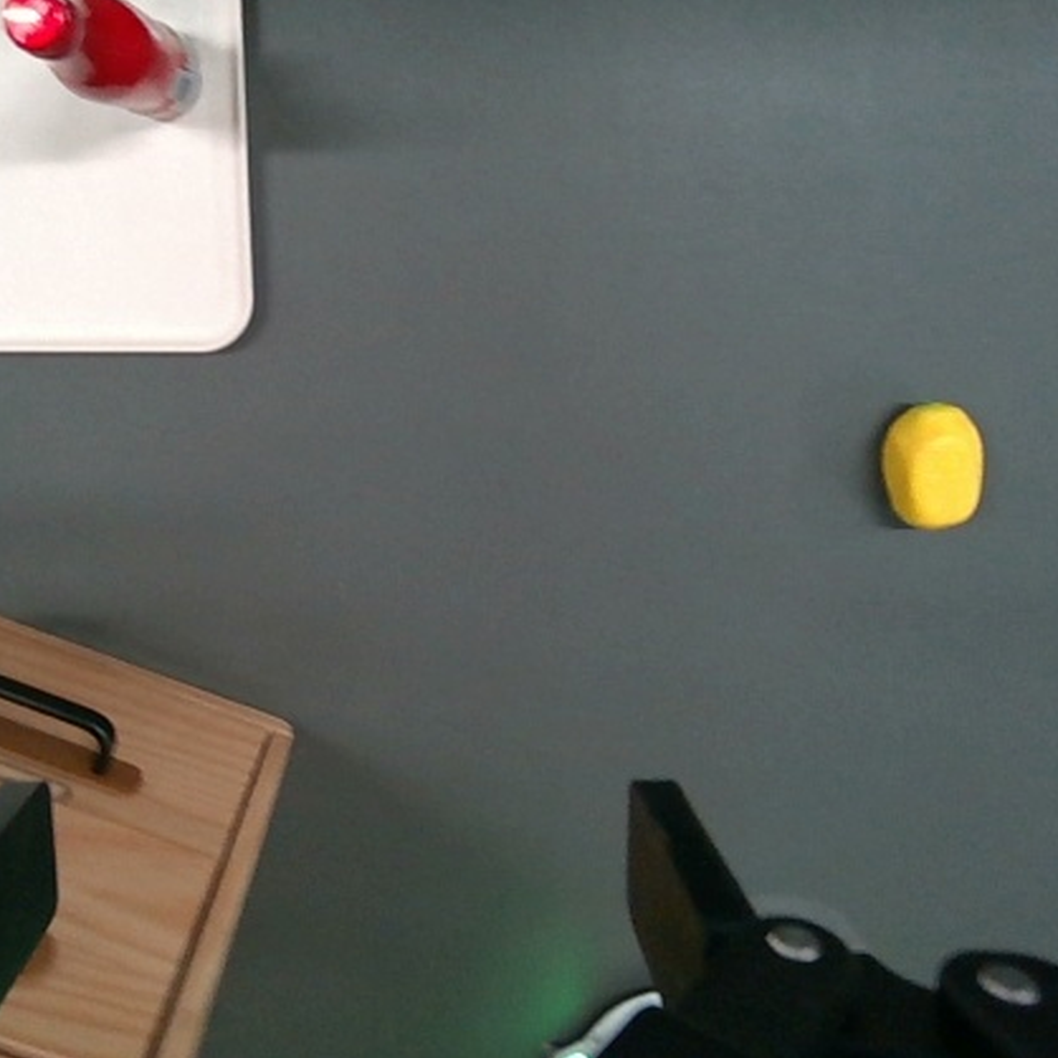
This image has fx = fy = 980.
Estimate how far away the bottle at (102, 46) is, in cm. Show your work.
Real size ≈ 4.8 cm
Endpoints: (78, 94), (125, 1)
Size in the image = √((125 - 78)² + (94 - 1)²) = 104 px
Depth = focal length × real size / size in the image = 980 × 4.8 / 104 = 45.2 cm
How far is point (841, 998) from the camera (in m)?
0.09
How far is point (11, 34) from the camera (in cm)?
40.9
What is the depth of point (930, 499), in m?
0.58
